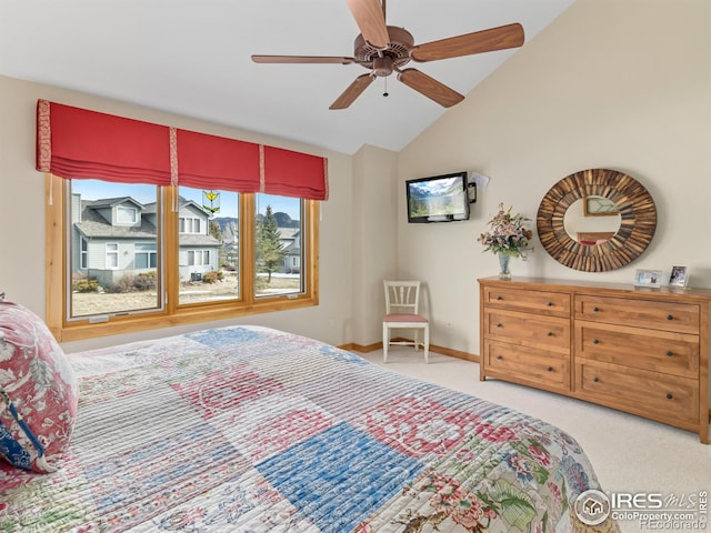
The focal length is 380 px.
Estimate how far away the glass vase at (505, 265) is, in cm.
362.1
